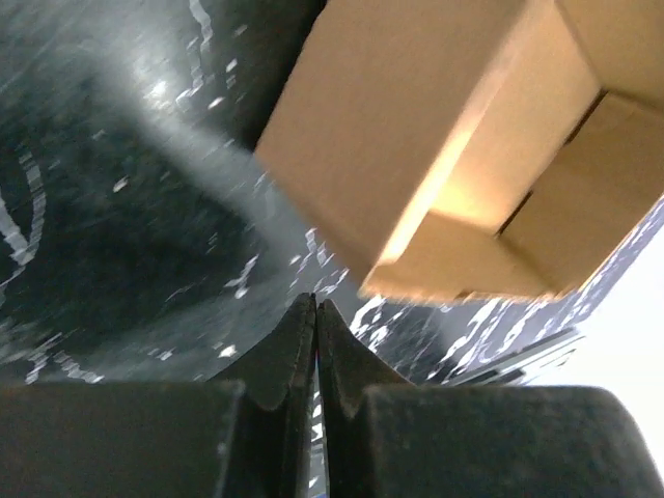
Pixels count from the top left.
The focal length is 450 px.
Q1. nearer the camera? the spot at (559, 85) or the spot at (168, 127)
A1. the spot at (168, 127)

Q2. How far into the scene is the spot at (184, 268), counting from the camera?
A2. 5.1 inches

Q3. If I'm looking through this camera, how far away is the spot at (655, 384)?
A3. 23.7 inches

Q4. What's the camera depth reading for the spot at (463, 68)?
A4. 3.1 inches

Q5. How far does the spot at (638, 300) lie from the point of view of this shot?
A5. 24.1 inches

